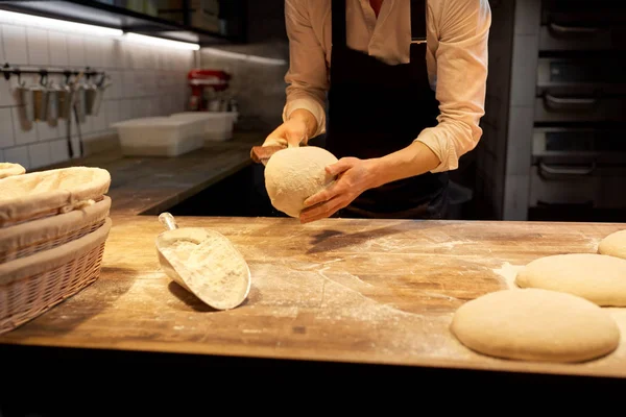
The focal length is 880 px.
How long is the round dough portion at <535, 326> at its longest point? About 0.28 m
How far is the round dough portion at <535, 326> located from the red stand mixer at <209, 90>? About 2.77 m
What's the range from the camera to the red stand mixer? About 4.00 m
